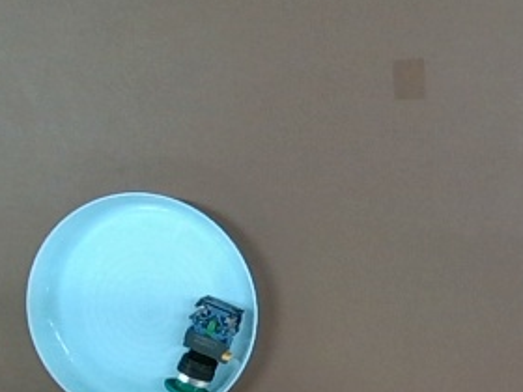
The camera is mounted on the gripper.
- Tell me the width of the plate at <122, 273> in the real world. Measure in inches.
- About 7.3 inches
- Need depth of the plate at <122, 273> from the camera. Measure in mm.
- About 583 millimeters
